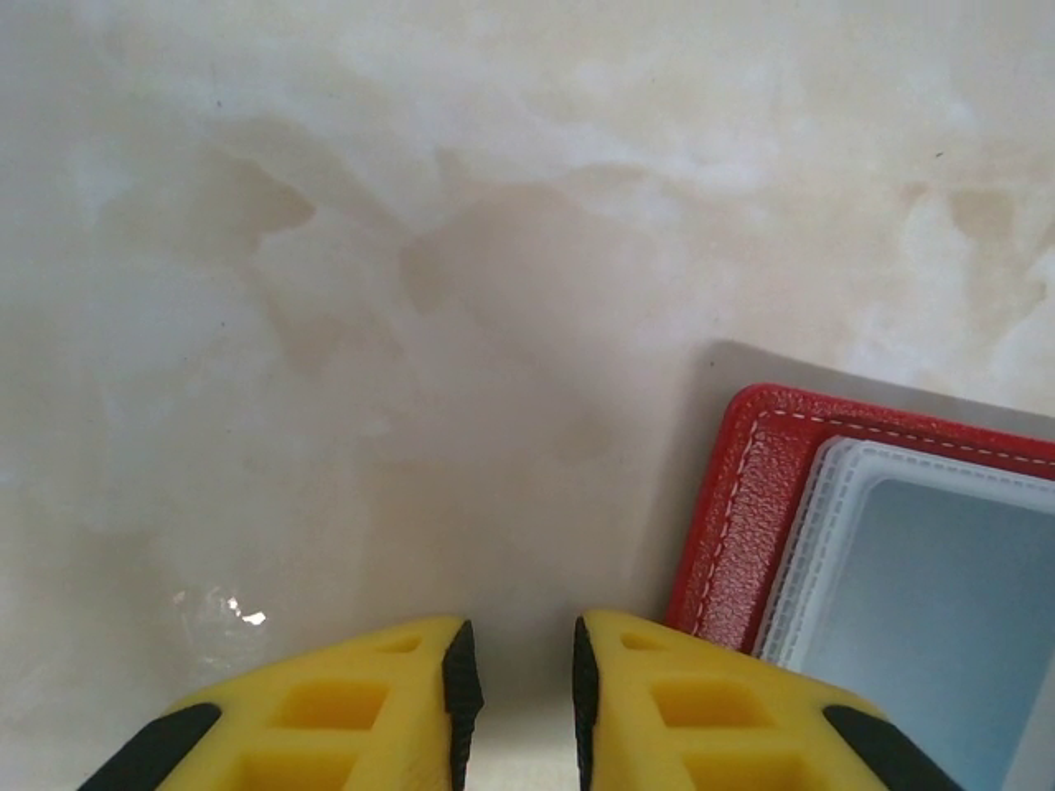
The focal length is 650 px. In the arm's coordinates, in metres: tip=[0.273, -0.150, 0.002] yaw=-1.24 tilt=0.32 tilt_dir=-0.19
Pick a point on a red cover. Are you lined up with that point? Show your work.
Red cover: at (775, 427)
Spot straight below the gripper: (522, 637)
Gap right in the picture: about 0.034 m
Gap up in the picture: about 0.032 m
Picture right, in the arm's axes = (cos(yaw), sin(yaw)) = (cos(-1.24), sin(-1.24)) = (0.325, -0.946)
Picture up, in the arm's axes = (-sin(yaw), cos(yaw)) = (0.946, 0.325)
Move = gap right * picture right + gap up * picture up = 0.034 * (0.325, -0.946) + 0.032 * (0.946, 0.325) = (0.041, -0.022) m
Target = tip + move = (0.273, -0.150) + (0.041, -0.022) = (0.314, -0.172) m
Distance to move = sqrt(0.041^2 + (-0.022)^2) = 0.047 m
Lined up (within 0.02 m)? 0.047 >= 0.02, so no
